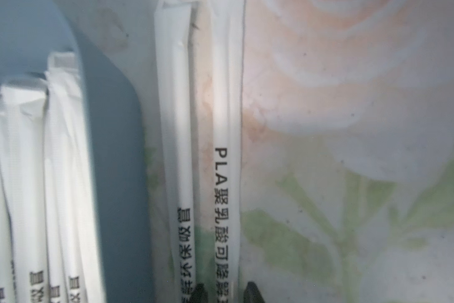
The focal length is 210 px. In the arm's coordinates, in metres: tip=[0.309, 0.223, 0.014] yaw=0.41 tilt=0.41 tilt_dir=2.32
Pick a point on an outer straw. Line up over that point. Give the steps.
Outer straw: at (172, 13)
Where the gripper would land: (219, 289)
Offset right in the picture ≈ -0.021 m
Offset up in the picture ≈ 0.110 m
Picture right, in the arm's axes = (cos(yaw), sin(yaw)) = (cos(0.41), sin(0.41)) = (0.917, 0.399)
Picture up, in the arm's axes = (-sin(yaw), cos(yaw)) = (-0.399, 0.917)
Move = offset right × picture right + offset up × picture up = -0.021 × (0.917, 0.399) + 0.110 × (-0.399, 0.917) = (-0.063, 0.092) m
Target = tip + move = (0.309, 0.223) + (-0.063, 0.092) = (0.246, 0.315) m
Length of the move = √((-0.063)² + 0.092²) = 0.112 m
Lined up already (within 0.02 m)? 0.112 ≥ 0.02, so no
